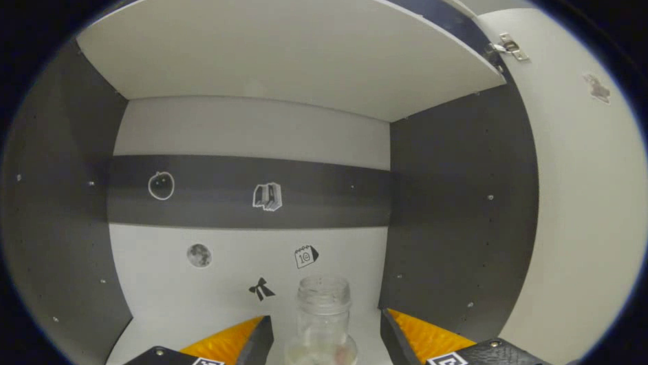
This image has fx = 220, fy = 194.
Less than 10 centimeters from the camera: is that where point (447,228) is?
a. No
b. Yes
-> a. No
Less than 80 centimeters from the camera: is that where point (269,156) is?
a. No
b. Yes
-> b. Yes
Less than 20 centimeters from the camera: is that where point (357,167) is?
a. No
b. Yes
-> a. No
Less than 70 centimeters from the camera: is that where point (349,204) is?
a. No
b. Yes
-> b. Yes
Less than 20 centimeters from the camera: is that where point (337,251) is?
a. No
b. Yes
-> a. No
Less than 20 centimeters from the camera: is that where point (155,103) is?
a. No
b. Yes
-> a. No
